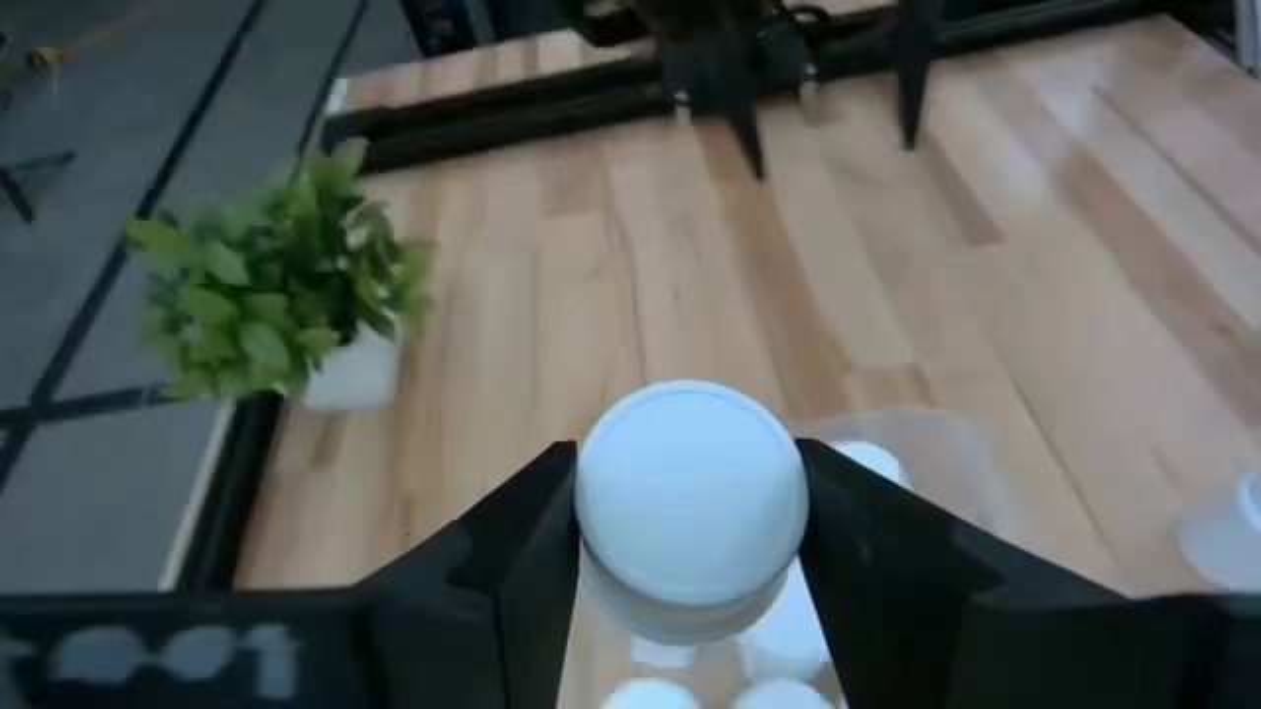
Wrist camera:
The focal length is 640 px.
Q: will need to grip the white pill bottle at x=688, y=491, how wide is it
A: 1.3 inches
Q: what is distance of the white pill bottle at x=688, y=491 to the camera
A: 3.6 inches
